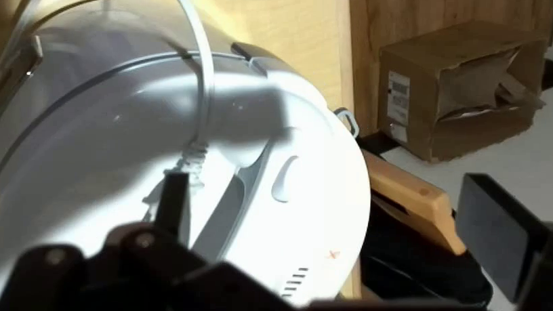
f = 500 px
nearest pick (the surface at x=78, y=200, the surface at x=437, y=98): The surface at x=78, y=200.
the surface at x=334, y=5 depth value: 22.6 inches.
depth of the surface at x=412, y=193: 27.2 inches.
the surface at x=139, y=106 camera range: 10.0 inches.
the surface at x=443, y=184 camera depth: 61.1 inches.
